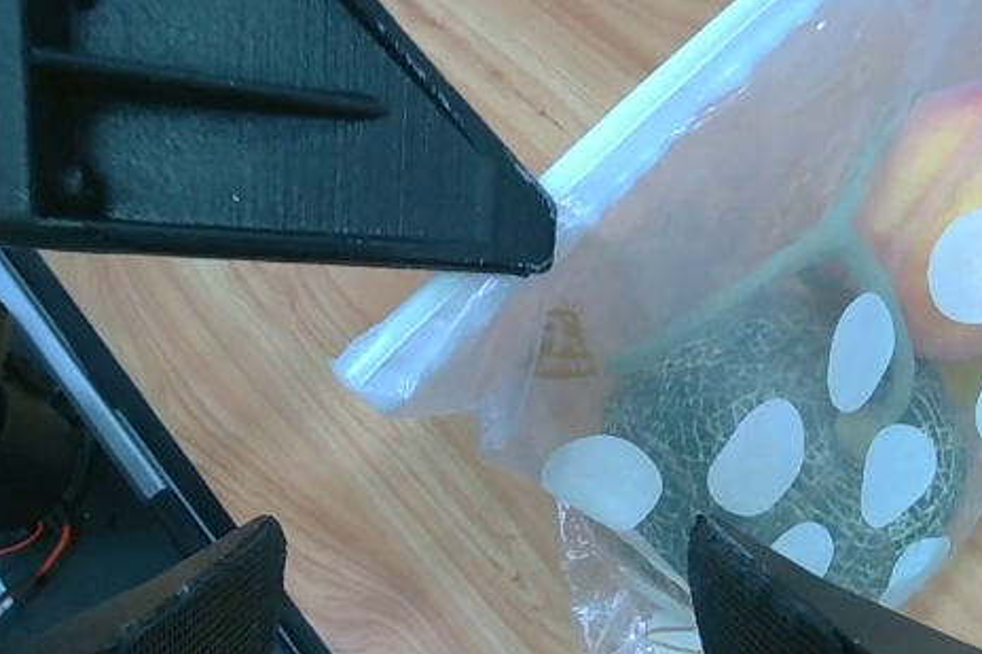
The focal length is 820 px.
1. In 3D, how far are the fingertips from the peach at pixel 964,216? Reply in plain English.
15.8 cm, roughly.
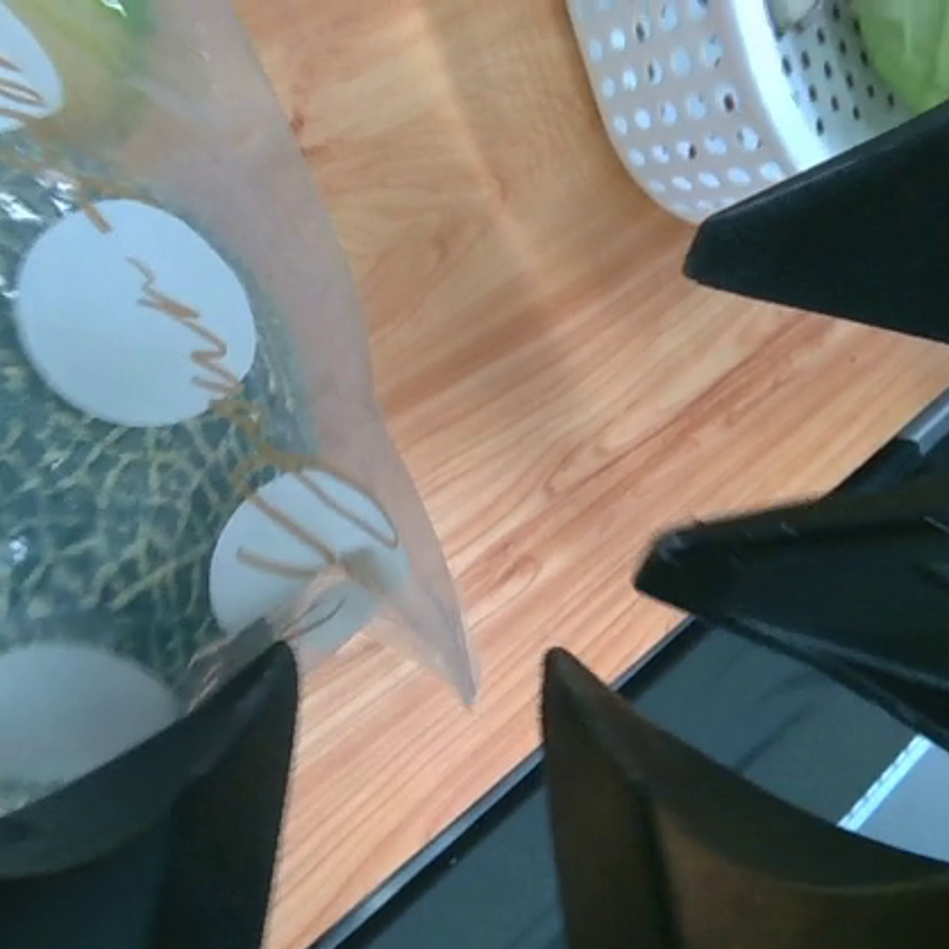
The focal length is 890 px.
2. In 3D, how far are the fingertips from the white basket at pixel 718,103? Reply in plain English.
17.2 cm, roughly.
